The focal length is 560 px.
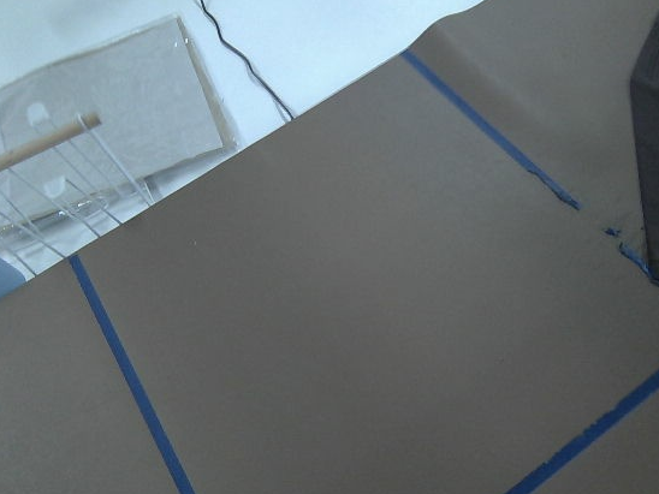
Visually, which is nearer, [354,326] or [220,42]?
[354,326]

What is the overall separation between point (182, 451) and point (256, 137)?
0.41 m

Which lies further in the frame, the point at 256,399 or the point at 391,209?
the point at 391,209

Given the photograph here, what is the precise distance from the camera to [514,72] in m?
0.58

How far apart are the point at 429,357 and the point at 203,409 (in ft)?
0.63

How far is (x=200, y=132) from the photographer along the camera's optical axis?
727 mm

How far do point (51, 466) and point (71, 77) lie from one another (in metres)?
0.57

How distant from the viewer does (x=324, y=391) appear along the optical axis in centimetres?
45.4

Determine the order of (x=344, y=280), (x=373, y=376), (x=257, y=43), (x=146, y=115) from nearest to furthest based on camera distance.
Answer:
(x=373, y=376), (x=344, y=280), (x=146, y=115), (x=257, y=43)

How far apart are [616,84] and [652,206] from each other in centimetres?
14.1

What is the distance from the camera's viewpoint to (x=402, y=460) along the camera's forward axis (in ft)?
1.38

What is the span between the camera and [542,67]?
0.57 metres

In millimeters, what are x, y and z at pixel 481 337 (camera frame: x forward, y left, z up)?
(455, -125, -74)

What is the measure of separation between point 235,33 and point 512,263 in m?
0.56

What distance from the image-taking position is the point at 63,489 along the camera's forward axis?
17.68 inches

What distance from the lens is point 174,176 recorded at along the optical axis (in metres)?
0.70

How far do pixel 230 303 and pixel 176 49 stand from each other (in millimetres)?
469

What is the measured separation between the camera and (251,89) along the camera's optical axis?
0.76 meters

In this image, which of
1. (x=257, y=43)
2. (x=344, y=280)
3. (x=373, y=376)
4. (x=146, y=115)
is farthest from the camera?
(x=257, y=43)

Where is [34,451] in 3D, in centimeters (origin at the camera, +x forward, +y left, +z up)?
(46.8, 24.7, -17.1)

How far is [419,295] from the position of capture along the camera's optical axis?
480 millimetres

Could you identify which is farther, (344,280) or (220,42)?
(220,42)

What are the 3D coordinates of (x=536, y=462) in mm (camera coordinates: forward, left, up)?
(405, -153, -159)
